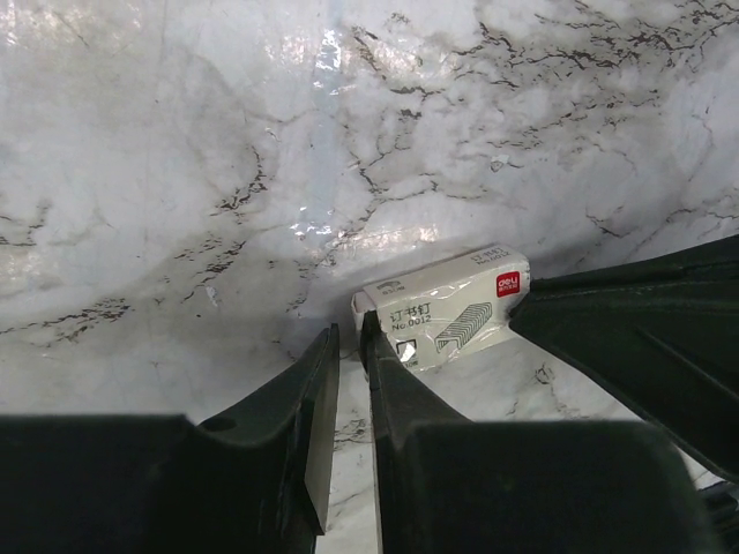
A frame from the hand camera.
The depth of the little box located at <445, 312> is 0.15 meters.
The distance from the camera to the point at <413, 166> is 0.14 meters.
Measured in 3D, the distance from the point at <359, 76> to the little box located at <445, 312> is 0.08 meters.
